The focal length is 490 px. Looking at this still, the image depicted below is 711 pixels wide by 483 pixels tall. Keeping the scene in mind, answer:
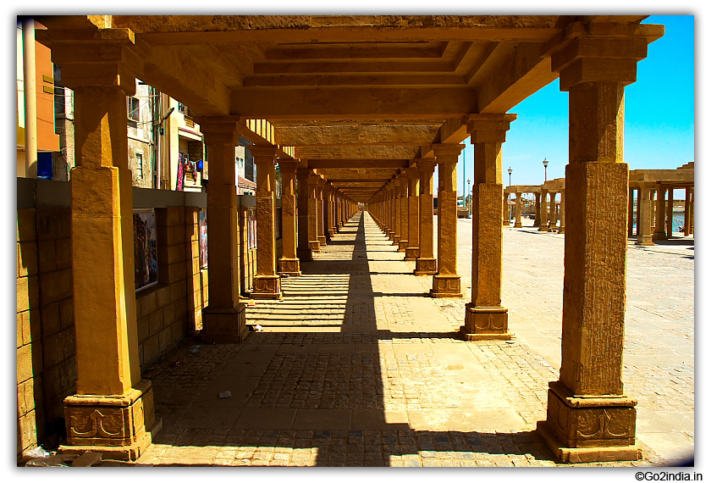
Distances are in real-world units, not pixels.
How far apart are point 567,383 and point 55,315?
496 centimetres

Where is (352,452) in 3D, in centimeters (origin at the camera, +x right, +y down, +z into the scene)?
(-3, 193, 454)

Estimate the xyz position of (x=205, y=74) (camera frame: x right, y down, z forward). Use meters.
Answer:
(-2.08, -2.30, 6.85)

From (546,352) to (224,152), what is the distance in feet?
19.9

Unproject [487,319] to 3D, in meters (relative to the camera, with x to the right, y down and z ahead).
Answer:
(2.21, 1.30, 8.30)

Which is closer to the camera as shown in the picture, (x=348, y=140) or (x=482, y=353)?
(x=482, y=353)

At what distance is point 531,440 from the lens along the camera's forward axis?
4.74 m

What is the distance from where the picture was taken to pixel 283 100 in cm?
807

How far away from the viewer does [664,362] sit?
7.08 m

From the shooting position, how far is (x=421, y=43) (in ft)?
22.9

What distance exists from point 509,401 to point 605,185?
9.02 ft

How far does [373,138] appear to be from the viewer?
12.4 m

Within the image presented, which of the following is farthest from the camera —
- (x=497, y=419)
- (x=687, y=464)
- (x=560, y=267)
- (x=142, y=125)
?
(x=142, y=125)

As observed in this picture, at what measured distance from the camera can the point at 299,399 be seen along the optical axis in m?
5.82

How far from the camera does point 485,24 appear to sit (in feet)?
14.1

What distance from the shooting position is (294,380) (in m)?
6.50

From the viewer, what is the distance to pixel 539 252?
2400 cm

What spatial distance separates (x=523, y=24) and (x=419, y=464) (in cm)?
396

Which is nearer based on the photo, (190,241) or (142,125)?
(190,241)

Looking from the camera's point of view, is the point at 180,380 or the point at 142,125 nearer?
the point at 180,380

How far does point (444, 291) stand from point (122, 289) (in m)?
8.75

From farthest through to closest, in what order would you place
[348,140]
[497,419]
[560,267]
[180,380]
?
[560,267] > [348,140] > [180,380] > [497,419]

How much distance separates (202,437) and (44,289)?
207 cm
